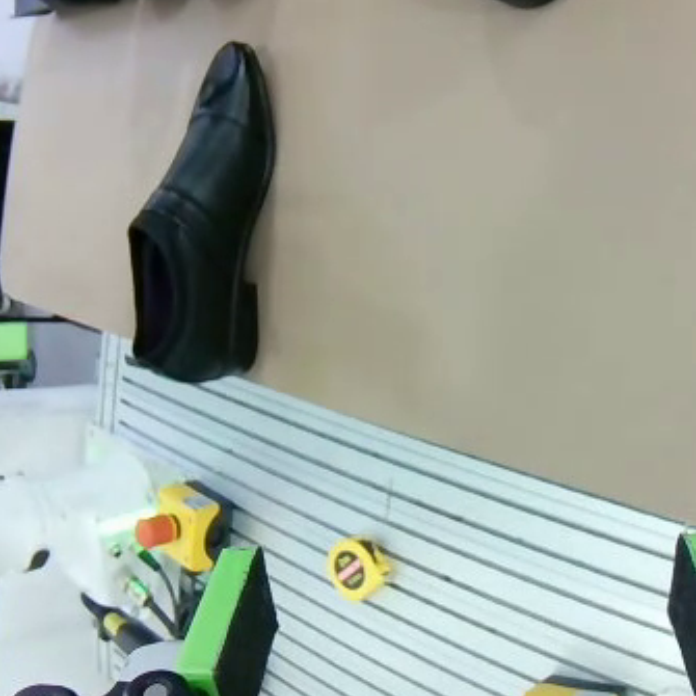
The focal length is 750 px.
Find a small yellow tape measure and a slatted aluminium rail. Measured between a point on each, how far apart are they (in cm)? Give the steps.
Small yellow tape measure: pixel (360, 566), depth: about 69.5 cm
Slatted aluminium rail: pixel (530, 580), depth: about 61.7 cm
Gap in the image plane: about 15.6 cm
Depth gap = 69.5 - 61.7 = 7.8 cm
Straight-line distance = sqrt(gap in the image plane^2 + depth gap^2) = sqrt(15.6^2 + 7.8^2) = 17.4 cm
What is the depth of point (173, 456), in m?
0.883
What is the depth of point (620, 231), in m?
0.424
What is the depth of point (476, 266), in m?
0.478
